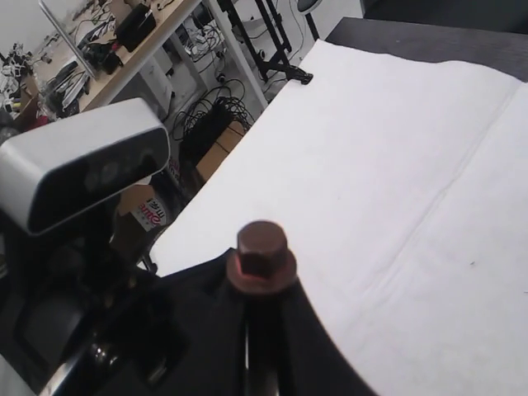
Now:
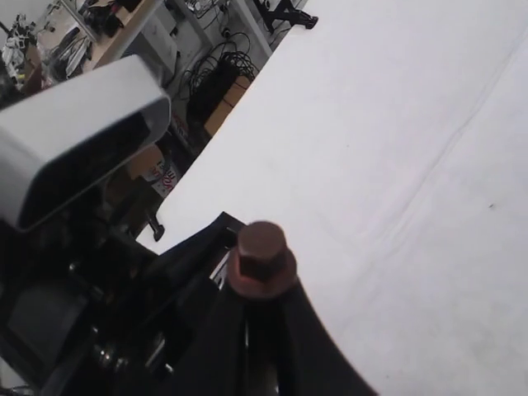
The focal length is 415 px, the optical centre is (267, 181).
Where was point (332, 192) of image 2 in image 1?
[321, 242]
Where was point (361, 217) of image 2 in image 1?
[349, 268]
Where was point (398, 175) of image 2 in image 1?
[384, 229]
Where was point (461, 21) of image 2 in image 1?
[445, 89]
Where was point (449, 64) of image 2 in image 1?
[433, 128]
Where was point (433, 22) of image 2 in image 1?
[420, 88]
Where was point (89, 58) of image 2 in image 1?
[86, 93]
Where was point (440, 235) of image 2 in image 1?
[424, 290]
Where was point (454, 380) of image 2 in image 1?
out of view
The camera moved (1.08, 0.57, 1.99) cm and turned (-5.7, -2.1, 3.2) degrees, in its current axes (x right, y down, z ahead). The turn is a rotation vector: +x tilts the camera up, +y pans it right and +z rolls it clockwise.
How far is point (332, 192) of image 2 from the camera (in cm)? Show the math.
In image 1: (321, 242)
Lens distortion: small
Without the rotation = (321, 242) rotated by (5.7, 2.1, -3.2) degrees = (338, 197)
Disparity in x = 338 - 332 = 6 px, too small to triangulate
Depth by eye ~ 47.8 cm
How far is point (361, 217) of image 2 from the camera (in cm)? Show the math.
In image 1: (349, 268)
Lens distortion: small
Without the rotation = (349, 268) rotated by (5.7, 2.1, -3.2) degrees = (367, 221)
Disparity in x = 367 - 361 = 6 px, too small to triangulate
Depth by eye ~ 43.7 cm
